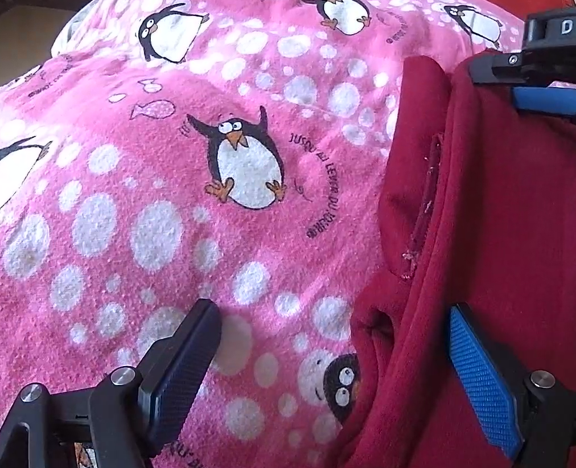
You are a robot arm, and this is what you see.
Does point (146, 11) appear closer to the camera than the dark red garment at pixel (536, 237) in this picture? No.
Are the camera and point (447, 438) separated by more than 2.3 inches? Yes.
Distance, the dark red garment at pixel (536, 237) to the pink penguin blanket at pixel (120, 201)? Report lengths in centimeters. Approx. 17.0 centimeters.
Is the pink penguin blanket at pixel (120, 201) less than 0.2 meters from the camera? Yes.
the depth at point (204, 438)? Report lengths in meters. Approx. 0.097 meters.
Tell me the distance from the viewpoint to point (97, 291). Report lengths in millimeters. Approx. 105 millimeters.
